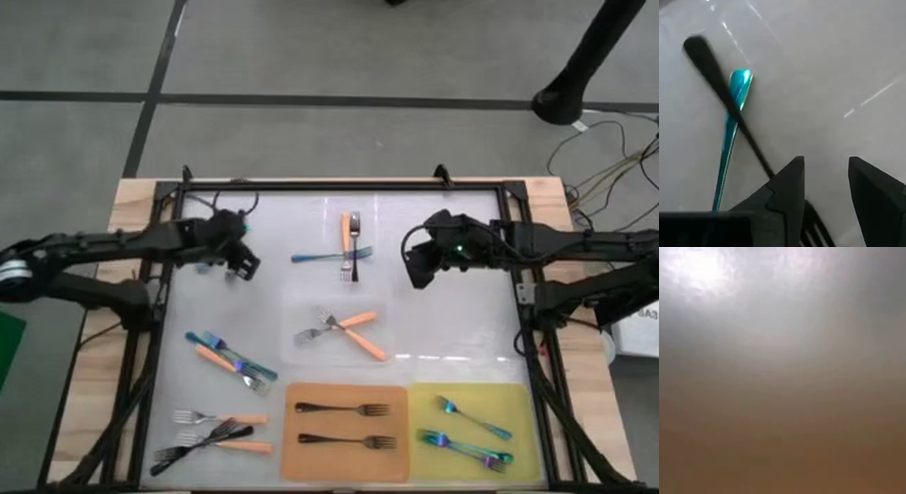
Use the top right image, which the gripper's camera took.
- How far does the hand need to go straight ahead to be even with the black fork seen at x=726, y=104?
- ~0.073 meters
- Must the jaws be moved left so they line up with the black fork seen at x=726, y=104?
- yes
